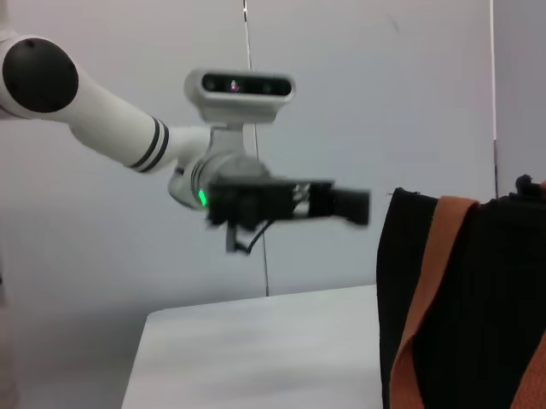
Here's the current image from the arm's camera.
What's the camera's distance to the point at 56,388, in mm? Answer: Its depth is about 808 mm.
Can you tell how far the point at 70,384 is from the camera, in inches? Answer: The depth is 31.9 in.
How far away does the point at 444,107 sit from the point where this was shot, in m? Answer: 0.841 m or so.
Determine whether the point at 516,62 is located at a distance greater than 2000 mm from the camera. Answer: no
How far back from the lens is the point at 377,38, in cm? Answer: The depth is 79.9 cm.
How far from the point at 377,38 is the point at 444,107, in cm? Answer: 15.7 cm or so.
